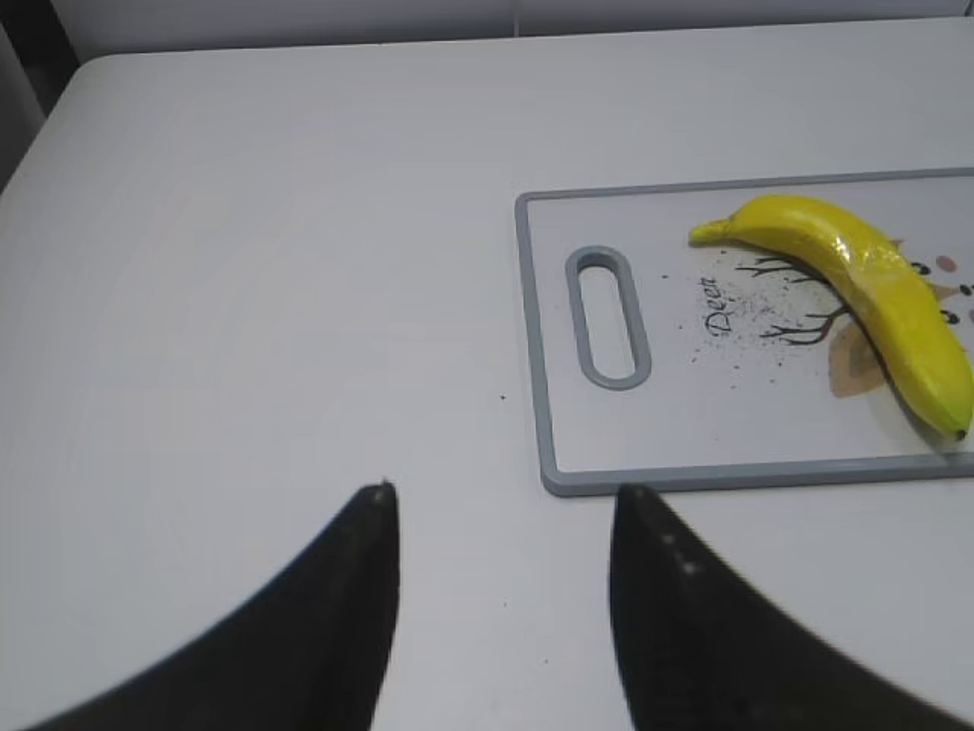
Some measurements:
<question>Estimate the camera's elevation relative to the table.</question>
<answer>33.8 cm</answer>
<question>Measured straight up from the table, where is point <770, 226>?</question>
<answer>2.7 cm</answer>
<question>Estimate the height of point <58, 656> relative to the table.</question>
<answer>0.0 cm</answer>
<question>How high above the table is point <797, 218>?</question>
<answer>3.3 cm</answer>
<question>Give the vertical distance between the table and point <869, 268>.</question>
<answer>3.2 cm</answer>
